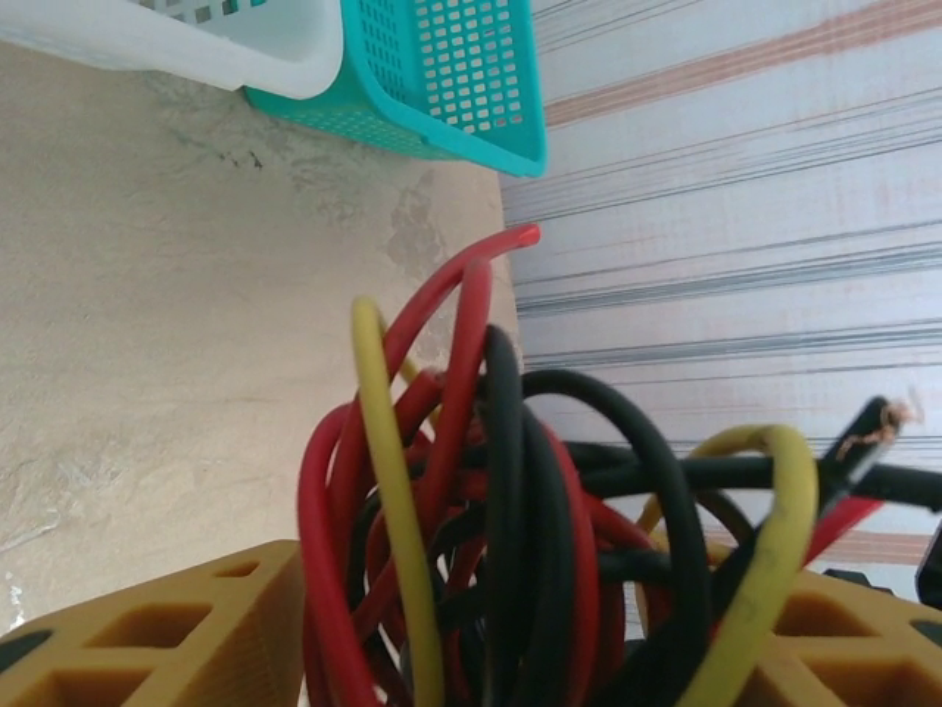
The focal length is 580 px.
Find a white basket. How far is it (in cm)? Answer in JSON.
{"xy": [112, 28], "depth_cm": 15.8}
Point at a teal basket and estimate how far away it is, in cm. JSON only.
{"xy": [436, 81], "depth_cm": 49.1}
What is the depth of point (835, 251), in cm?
58.0
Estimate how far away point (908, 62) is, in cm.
53.2
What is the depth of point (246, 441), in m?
0.315
